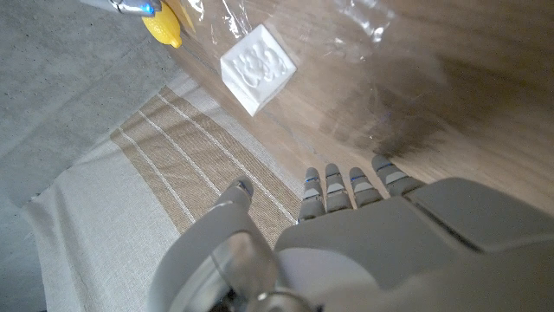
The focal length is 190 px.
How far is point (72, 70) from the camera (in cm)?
71.7
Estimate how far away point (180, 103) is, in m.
0.81
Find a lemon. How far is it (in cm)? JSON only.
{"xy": [162, 24], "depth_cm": 36.3}
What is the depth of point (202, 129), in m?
0.72
